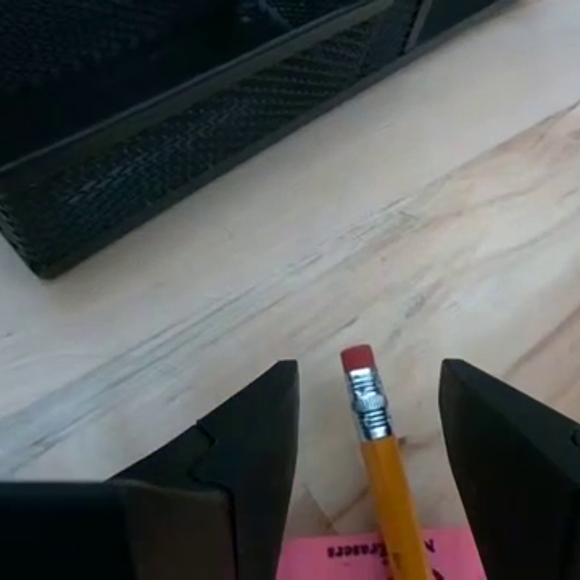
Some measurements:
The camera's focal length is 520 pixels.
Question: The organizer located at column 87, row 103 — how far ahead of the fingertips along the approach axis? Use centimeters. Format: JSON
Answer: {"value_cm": 4.8}

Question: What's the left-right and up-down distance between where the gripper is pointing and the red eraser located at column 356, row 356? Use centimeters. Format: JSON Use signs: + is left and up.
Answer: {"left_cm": 0.4, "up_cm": 0.7}

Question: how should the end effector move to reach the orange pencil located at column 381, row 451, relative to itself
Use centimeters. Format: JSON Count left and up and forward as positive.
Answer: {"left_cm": -0.1, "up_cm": -0.7, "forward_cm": -1.3}

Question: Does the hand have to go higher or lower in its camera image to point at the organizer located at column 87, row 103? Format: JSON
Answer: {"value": "up"}

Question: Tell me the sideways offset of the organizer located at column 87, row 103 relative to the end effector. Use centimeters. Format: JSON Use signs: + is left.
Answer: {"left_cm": 7.2}

